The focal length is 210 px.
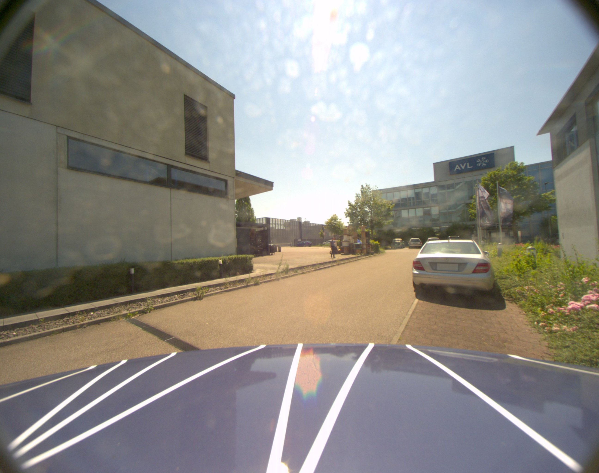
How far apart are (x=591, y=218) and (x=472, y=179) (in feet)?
92.7

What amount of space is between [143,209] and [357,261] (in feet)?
44.6

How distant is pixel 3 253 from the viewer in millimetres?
5091

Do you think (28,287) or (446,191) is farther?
(446,191)

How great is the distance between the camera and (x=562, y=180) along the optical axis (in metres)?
13.7

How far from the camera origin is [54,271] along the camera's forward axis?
573cm

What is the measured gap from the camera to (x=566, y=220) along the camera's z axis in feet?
44.6

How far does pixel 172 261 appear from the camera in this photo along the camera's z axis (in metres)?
8.17

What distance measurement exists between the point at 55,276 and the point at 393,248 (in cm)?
3174

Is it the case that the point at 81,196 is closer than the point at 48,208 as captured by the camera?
No

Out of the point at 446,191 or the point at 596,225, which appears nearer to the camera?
the point at 596,225

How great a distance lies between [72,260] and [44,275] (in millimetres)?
616

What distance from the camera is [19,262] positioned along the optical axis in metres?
5.26

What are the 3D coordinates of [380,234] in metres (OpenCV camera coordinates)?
(14.52, -0.70, 38.37)

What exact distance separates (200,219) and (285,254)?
15866mm

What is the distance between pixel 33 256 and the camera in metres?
5.46

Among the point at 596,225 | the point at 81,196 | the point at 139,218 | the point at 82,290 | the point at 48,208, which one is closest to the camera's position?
the point at 82,290

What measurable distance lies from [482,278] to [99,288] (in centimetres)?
936

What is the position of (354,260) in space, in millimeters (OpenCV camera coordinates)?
(4094, 1670, 16021)

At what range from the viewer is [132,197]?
23.6 feet

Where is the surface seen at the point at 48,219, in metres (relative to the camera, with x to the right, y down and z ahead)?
(-6.80, -0.53, 5.68)

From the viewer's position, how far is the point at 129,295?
6039 millimetres

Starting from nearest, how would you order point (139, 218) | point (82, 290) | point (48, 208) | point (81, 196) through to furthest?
point (82, 290) < point (48, 208) < point (81, 196) < point (139, 218)
